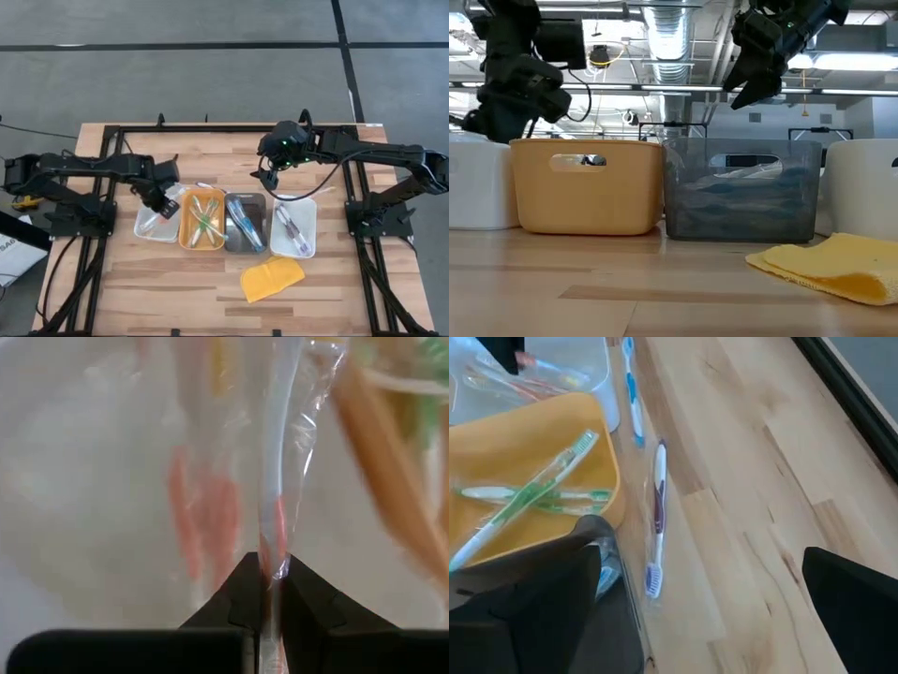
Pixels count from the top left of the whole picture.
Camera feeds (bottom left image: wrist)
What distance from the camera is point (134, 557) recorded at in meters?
0.180

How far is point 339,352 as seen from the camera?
153mm

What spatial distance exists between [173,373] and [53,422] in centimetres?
6.1

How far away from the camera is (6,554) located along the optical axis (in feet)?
0.538

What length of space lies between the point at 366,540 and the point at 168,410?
0.527 feet

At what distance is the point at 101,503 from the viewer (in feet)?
0.541

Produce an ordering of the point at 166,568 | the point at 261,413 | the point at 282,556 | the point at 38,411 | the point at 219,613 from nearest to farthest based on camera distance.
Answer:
the point at 219,613 < the point at 282,556 < the point at 38,411 < the point at 261,413 < the point at 166,568

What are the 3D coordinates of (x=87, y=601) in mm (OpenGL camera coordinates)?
(-81, -57, -183)

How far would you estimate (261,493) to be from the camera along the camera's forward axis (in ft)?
0.588

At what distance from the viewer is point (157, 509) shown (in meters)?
0.172

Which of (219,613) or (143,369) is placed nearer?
(219,613)

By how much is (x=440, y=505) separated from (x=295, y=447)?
0.361 ft

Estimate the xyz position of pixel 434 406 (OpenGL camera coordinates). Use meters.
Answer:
(0.122, 0.057, -0.167)

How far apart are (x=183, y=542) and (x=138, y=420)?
72 mm

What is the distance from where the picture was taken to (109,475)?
161mm

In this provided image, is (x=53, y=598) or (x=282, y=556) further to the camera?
(x=53, y=598)

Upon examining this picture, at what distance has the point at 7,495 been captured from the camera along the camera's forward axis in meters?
0.154
